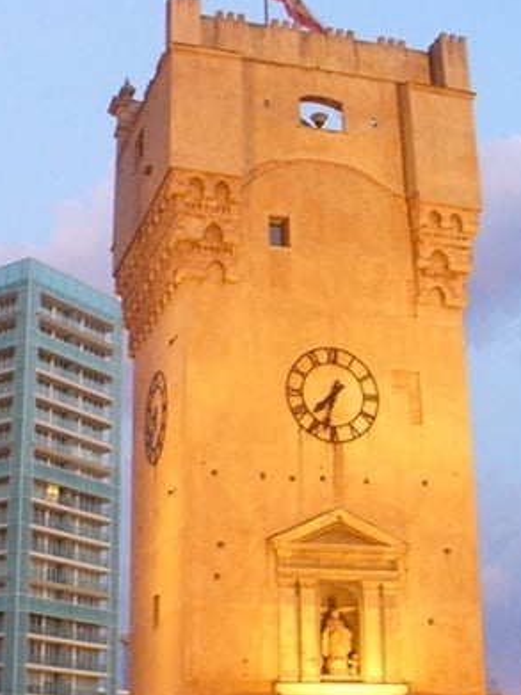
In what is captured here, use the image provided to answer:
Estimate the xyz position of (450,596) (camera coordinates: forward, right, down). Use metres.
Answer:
(37.58, 5.58, 7.30)

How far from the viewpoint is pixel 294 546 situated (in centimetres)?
3613

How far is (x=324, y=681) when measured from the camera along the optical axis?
1388 inches

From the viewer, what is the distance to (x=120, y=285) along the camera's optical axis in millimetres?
45553

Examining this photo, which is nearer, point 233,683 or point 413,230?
point 233,683

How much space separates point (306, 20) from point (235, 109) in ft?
15.0

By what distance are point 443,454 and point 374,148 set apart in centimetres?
1001

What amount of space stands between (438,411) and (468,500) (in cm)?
284

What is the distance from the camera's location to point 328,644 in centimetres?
3585

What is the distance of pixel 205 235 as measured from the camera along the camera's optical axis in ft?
127

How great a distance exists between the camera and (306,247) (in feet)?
129

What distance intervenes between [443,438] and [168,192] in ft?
36.8

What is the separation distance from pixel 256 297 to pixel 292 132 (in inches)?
220

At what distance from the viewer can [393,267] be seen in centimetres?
4030

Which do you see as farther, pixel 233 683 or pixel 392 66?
pixel 392 66

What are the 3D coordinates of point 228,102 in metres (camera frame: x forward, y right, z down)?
(39.69, -0.99, -7.54)

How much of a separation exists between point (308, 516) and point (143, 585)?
6.88 meters

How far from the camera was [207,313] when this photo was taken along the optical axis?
125ft

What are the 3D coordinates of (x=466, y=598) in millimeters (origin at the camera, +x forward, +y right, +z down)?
(37810, 6086, 7398)

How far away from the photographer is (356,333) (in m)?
39.1
